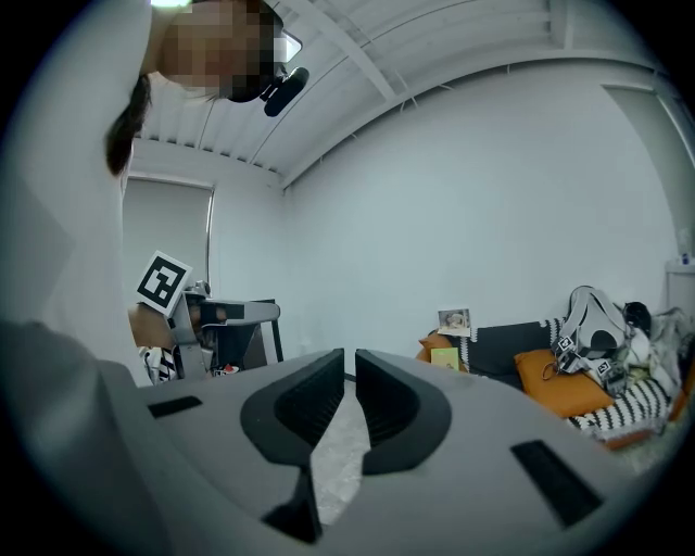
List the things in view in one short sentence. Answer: In view are a person, a gripper with black jaws, a handheld device with a square marker, a sofa with orange cushions, a striped blanket, a grey and white backpack-like item and a white wall.
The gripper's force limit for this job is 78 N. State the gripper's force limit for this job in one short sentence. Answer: The gripper's force limit is 78 N.
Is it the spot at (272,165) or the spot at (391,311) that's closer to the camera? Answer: The spot at (391,311).
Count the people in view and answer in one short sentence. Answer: There is one person in view.
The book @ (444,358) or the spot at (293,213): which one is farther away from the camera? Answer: The spot at (293,213).
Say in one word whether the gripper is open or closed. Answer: Closed
